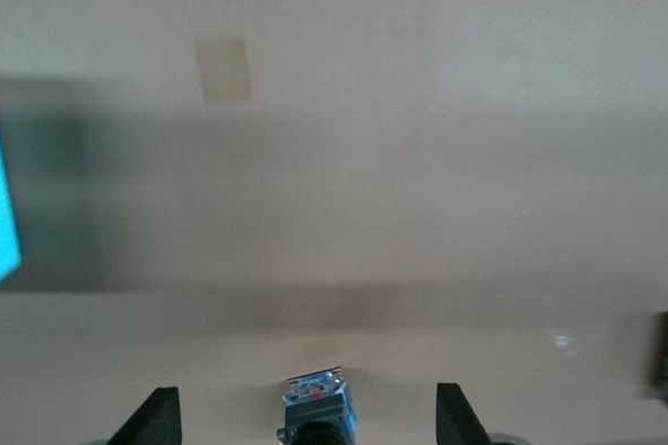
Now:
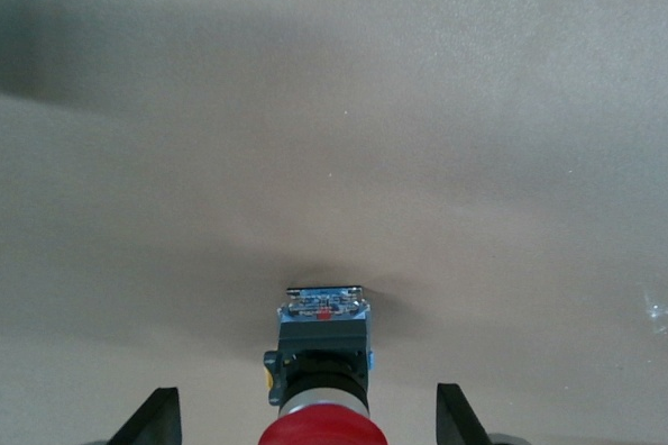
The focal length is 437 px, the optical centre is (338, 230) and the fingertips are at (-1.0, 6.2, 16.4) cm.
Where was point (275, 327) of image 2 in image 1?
[282, 411]
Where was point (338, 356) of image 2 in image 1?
[326, 424]
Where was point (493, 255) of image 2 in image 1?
[429, 326]
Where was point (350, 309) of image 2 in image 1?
[333, 387]
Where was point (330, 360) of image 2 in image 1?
[320, 427]
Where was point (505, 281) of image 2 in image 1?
[443, 343]
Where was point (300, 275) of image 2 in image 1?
[296, 368]
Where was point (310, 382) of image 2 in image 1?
out of view
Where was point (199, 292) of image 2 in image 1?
[225, 394]
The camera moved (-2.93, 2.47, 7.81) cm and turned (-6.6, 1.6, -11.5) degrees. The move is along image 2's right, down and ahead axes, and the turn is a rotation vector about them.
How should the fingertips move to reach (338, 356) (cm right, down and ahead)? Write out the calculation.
Match in image 1: (326, 424)
Lens distortion: small
With the camera's turn undone = (326, 424) rotated by (6.6, -1.6, 11.5) degrees = (283, 360)
Shift in x = 283 - 338 = -55 px
Pixels from centre = 283 - 338 = -55 px
Depth = (focal length * move right - pixels from centre * move ahead) / shift = (437 * (-2.93) - (-55) * 7.81) / (-55) = (-1280.41 - (-429.55)) / (-55) = -850.86 / (-55) = 15.5 cm
Right of the camera = (x - centre x) * depth / focal length = (338 - 338) * 15.5 / 437 = 0.0 cm
Down from the camera = (y - centre y) * depth / focal length = (356 - 230) * 15.5 / 437 = 4.5 cm
Offset = (right, down, depth) - fingertips = (0.0, 4.5, 15.5) - (-1.0, 6.2, 16.4) = (1.0, -1.7, -0.9) cm
Would closing now pinch that exact spot? maybe
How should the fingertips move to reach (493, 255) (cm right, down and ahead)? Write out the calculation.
Match in image 1: (429, 326)
Lens distortion: small
With the camera's turn undone = (429, 326) rotated by (6.6, -1.6, 11.5) degrees = (399, 289)
Shift in x = 399 - 493 = -94 px
Pixels from centre = 399 - 338 = 61 px
Depth = (focal length * move right - pixels from centre * move ahead) / shift = (437 * (-2.93) - 61 * 7.81) / (-94) = (-1280.41 - 476.41) / (-94) = -1756.82 / (-94) = 18.7 cm
Right of the camera = (x - centre x) * depth / focal length = (493 - 338) * 18.7 / 437 = 6.6 cm
Down from the camera = (y - centre y) * depth / focal length = (255 - 230) * 18.7 / 437 = 1.1 cm
Offset = (right, down, depth) - fingertips = (6.6, 1.1, 18.7) - (-1.0, 6.2, 16.4) = (7.6, -5.1, 2.3) cm
Would closing now pinch that exact spot? no
